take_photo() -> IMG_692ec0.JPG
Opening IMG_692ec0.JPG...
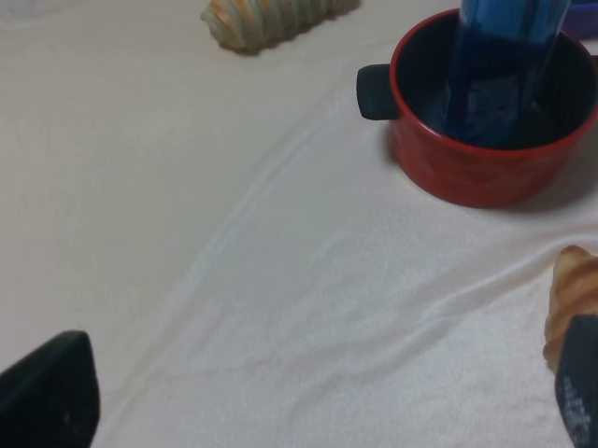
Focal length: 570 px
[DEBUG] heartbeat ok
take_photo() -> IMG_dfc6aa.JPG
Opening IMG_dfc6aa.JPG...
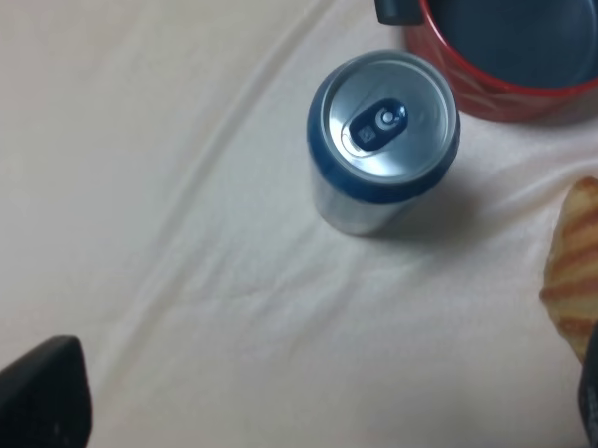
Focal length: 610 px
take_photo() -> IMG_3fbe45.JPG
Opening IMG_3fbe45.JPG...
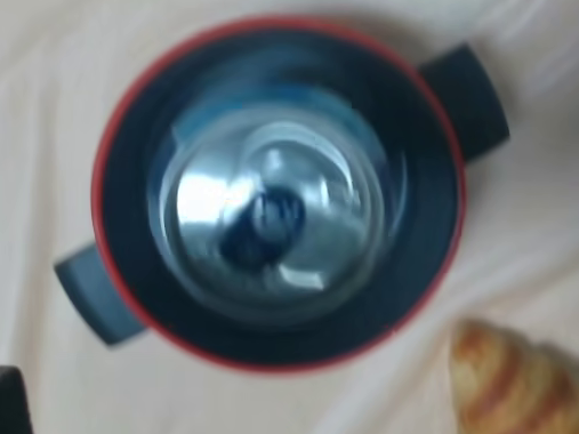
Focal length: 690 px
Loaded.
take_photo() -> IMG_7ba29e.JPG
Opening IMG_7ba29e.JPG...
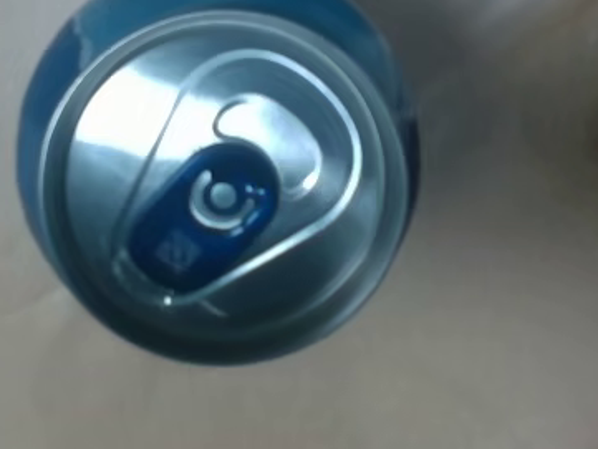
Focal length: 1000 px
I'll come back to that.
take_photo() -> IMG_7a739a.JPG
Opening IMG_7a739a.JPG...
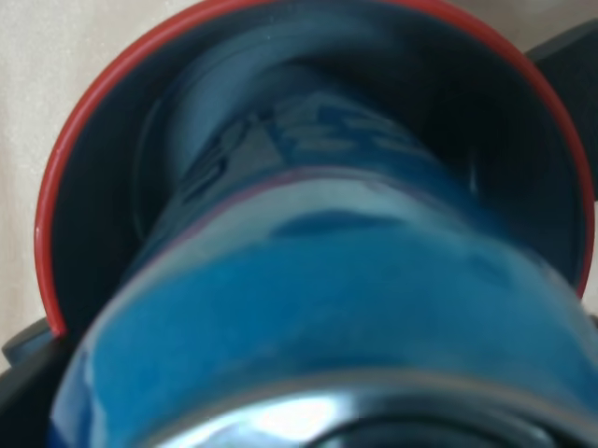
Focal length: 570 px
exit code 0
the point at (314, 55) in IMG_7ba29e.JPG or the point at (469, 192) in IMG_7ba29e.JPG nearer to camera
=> The point at (314, 55) in IMG_7ba29e.JPG, by the look of it.
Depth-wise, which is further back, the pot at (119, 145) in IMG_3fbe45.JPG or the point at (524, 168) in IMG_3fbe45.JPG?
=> The point at (524, 168) in IMG_3fbe45.JPG is the farther one.
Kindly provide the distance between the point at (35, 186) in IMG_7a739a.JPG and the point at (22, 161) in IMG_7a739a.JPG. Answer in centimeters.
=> 1.0 cm or so.
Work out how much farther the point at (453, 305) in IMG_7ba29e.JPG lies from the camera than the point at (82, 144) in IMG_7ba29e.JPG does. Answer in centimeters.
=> The gap is 19.7 cm.
